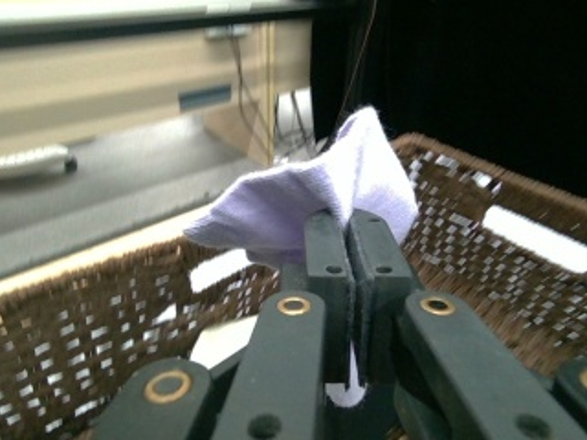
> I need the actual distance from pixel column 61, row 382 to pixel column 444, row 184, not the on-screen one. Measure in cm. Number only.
31.7
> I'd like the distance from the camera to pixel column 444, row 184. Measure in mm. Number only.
346
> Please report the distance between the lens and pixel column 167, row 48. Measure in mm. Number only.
1338
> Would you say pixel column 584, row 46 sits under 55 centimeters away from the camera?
Nope.
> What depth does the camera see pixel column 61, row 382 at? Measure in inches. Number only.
9.1
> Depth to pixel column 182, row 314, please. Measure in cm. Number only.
26.7
